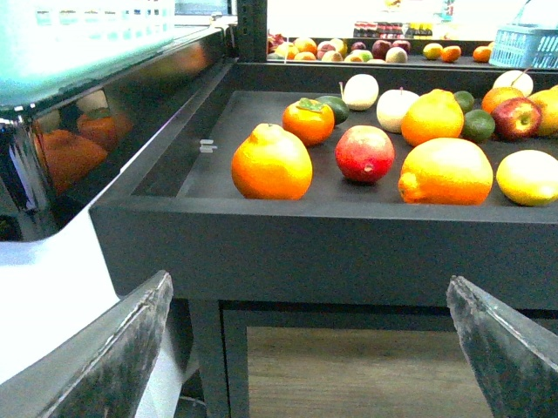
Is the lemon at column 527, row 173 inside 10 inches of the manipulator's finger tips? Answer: No.
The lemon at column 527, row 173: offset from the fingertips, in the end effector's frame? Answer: 10.6 inches to the right; 3.3 inches down; 10.8 inches forward.
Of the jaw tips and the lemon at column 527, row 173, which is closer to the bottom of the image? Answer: The jaw tips.
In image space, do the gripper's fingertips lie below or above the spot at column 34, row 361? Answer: Above.
